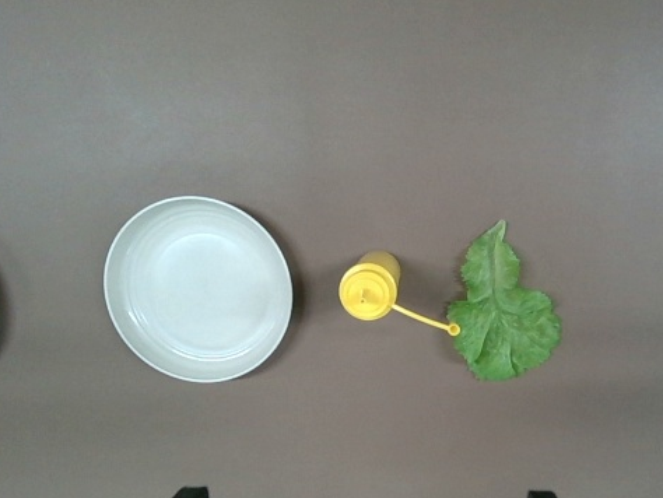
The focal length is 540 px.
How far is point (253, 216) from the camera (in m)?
0.573
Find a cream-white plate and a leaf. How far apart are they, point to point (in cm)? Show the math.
Cream-white plate: at (199, 294), depth ≈ 58.4 cm
Leaf: at (509, 322), depth ≈ 57.6 cm
Offset across the image ≈ 33.5 cm
Depth offset = 58.4 - 57.6 = 0.8 cm
Straight-line distance = √(offset across the image² + depth offset²) = √(33.5² + 0.8²) = 33.5 cm
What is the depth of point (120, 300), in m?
0.572
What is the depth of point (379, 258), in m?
0.519
